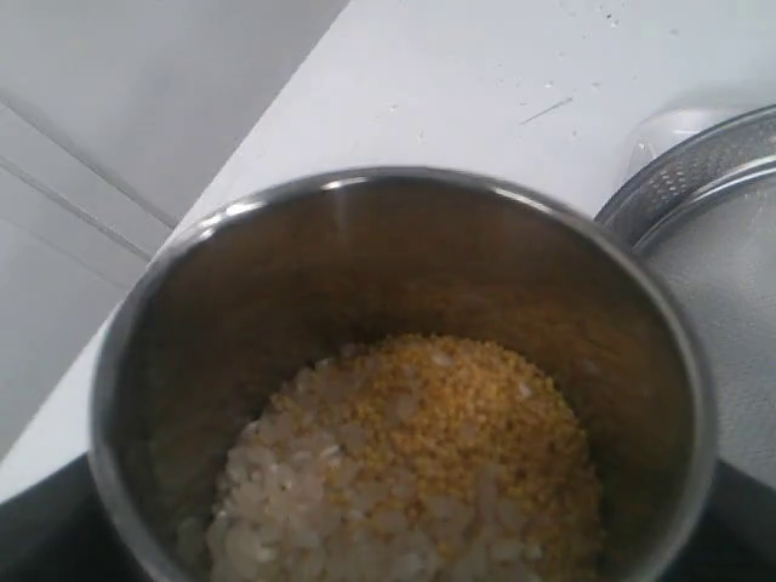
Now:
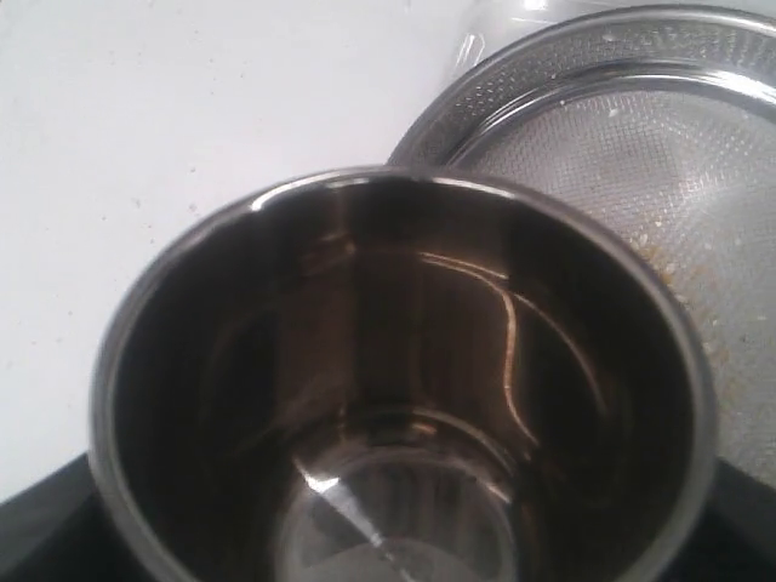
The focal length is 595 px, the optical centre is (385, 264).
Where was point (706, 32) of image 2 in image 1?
out of view
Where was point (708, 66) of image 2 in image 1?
out of view
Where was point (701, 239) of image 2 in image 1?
out of view
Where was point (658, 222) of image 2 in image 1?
out of view
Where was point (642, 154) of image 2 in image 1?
out of view
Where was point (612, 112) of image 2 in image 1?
out of view
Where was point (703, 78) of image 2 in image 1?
out of view
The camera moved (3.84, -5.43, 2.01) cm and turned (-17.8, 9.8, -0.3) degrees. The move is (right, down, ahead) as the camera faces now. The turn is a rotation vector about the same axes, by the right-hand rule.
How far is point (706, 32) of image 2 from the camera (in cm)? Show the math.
Same point in image 1: out of view, so can't triangulate
Depth ≈ 22.9 cm
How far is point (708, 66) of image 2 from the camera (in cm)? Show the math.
Same point in image 1: out of view, so can't triangulate
Depth ≈ 24.2 cm
